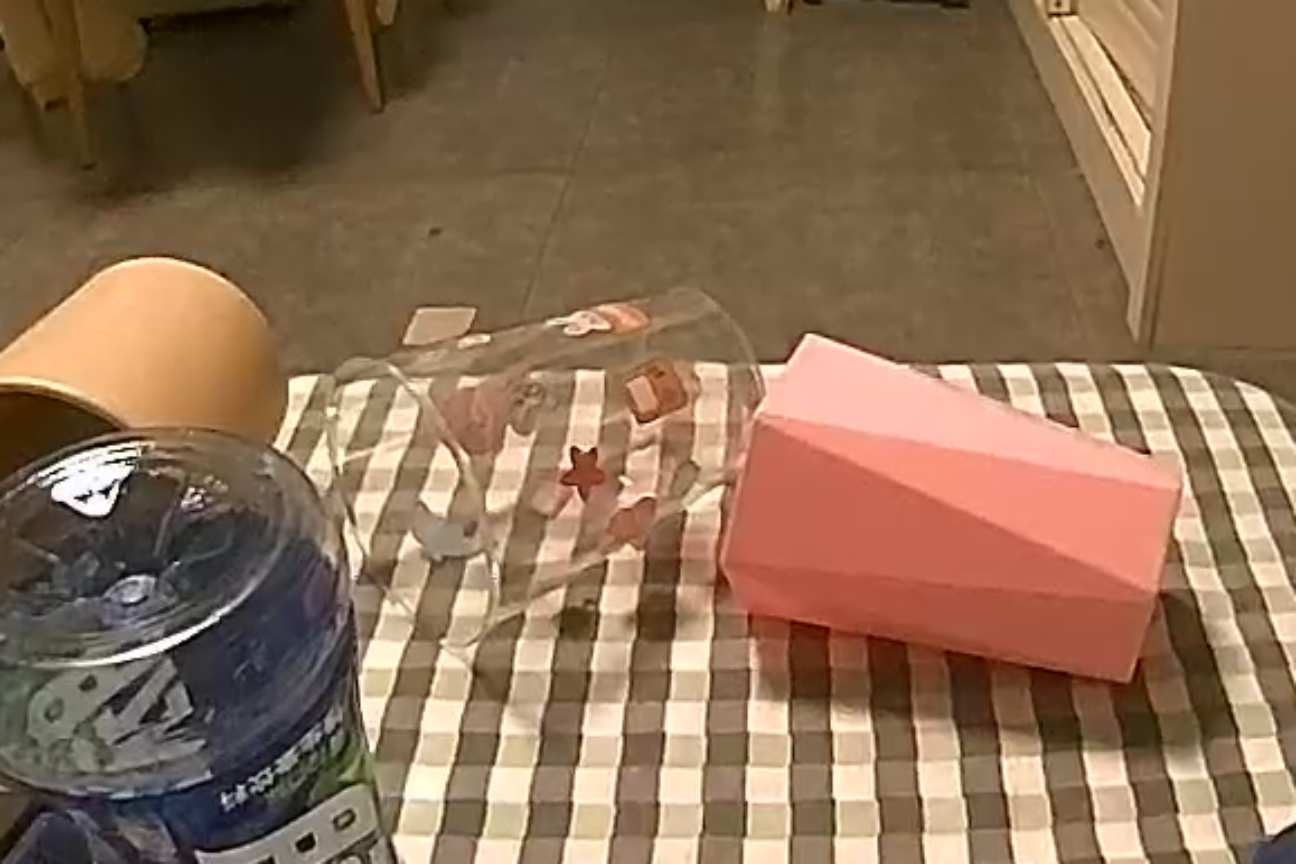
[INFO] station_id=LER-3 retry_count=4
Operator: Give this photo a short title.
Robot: Objects on a checkered tablecloth
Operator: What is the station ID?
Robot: LER-3
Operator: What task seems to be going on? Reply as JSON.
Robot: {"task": "possibly picking up or sorting objects on a table"}
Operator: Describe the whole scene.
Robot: A pink faceted object, a clear container with stickers and a tan cylindrical container lie on a checkered surface. A clear plastic container with a blue label is in the near left corner. Behind them are a grey tiled floor, furniture legs and a slatted panel.
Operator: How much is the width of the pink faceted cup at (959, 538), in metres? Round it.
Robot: 0.06
